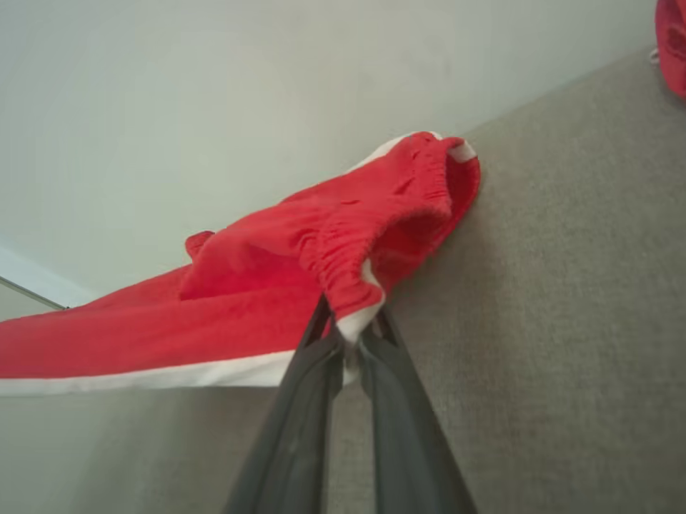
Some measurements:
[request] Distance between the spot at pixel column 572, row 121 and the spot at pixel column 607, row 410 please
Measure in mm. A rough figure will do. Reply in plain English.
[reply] The distance is about 119 millimeters.
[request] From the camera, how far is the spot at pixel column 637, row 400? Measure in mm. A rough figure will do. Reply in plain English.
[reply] Maybe 89 millimeters.
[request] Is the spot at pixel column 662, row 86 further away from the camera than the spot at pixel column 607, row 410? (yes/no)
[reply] yes
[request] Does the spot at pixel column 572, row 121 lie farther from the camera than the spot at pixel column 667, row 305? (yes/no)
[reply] yes
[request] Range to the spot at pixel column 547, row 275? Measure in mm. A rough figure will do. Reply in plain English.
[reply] The depth is 118 millimeters.
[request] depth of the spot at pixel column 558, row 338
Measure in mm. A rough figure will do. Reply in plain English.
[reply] 107 millimeters from the camera.
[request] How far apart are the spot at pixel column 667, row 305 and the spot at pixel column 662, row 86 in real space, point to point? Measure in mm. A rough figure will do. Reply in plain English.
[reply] Approximately 102 millimeters.
